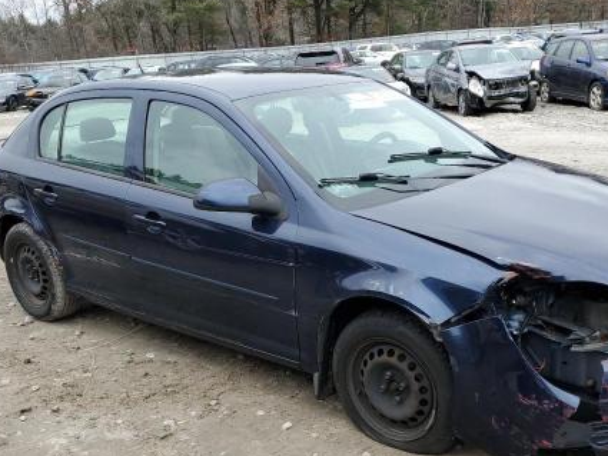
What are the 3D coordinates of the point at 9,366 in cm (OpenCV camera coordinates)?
(-186, 88, 512)

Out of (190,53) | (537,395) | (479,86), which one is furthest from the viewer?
(190,53)

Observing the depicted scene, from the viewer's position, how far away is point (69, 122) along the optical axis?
539 cm

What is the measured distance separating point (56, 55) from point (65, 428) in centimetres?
7015

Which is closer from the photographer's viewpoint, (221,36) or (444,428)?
(444,428)

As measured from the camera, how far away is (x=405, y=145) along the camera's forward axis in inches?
178

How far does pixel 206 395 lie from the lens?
175 inches

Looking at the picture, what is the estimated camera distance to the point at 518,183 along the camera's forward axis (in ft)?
13.3

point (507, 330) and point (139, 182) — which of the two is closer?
point (507, 330)

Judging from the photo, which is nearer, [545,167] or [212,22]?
[545,167]

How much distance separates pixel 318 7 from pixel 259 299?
194ft

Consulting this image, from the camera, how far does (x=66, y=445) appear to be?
4.06m

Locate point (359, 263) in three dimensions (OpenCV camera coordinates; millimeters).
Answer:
(251, 161, 3564)

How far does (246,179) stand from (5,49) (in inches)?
2874

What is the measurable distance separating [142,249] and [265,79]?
4.04 ft

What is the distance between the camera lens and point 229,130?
13.9 ft

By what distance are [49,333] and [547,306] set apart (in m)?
3.68

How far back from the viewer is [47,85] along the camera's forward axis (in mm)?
29289

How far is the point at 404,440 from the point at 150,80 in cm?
265

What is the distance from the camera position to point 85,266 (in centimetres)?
519

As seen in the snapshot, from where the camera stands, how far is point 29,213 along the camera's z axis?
5536 millimetres

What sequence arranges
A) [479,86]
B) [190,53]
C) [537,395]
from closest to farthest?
[537,395], [479,86], [190,53]

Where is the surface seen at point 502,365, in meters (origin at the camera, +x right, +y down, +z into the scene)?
(0.80, 0.55, 3.14)
